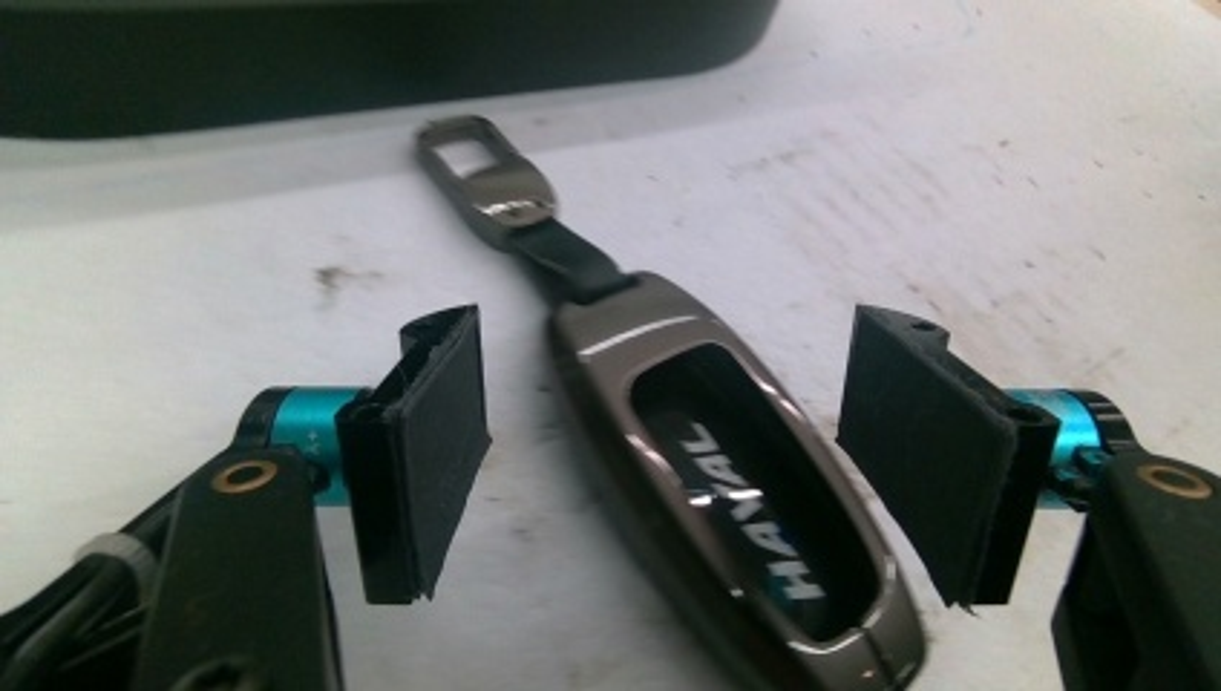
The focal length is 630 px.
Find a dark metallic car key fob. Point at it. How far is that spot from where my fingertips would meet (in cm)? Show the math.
Where the fingertips would meet: pixel (664, 387), depth ≈ 11.4 cm
Dark metallic car key fob: pixel (753, 531), depth ≈ 10.5 cm
Forward = object depth − fingertip depth = 10.5 − 11.4 = -0.9 cm
Right of the fingertips ≈ 1.4 cm
Down from the fingertips ≈ 2.4 cm
Total distance = √(forward² + right² + down²) = √((-0.9)² + 1.4² + 2.4²) = 2.9 cm
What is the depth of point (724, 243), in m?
0.17
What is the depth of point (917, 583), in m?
0.12
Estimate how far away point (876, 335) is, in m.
0.10
